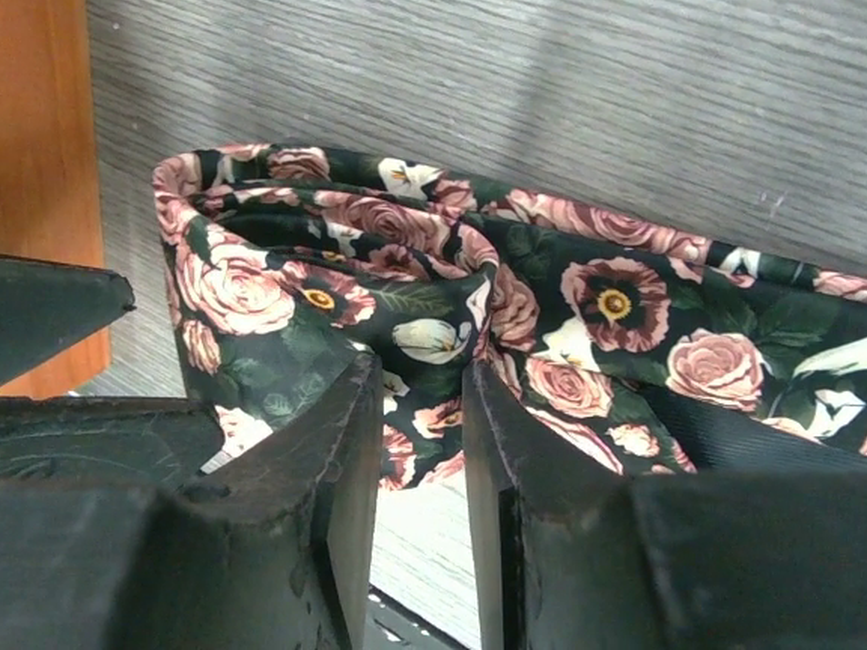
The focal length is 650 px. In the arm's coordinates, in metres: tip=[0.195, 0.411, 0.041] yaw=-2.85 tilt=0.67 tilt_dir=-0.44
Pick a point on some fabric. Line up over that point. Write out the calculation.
Fabric: at (378, 273)
Spot straight below the gripper: (421, 375)
Error right in the picture ~ -0.009 m
Error up in the picture ~ 0.025 m
Picture right, in the arm's axes = (cos(yaw), sin(yaw)) = (cos(-2.85), sin(-2.85)) = (-0.958, -0.287)
Picture up, in the arm's axes = (-sin(yaw), cos(yaw)) = (0.287, -0.958)
Move = error right * picture right + error up * picture up = -0.009 * (-0.958, -0.287) + 0.025 * (0.287, -0.958) = (0.016, -0.021) m
Target = tip + move = (0.195, 0.411) + (0.016, -0.021) = (0.211, 0.390) m
Distance to move = sqrt(0.016**2 + (-0.021)**2) = 0.026 m
Already lined up (within 0.02 m)? 0.026 >= 0.02, so no
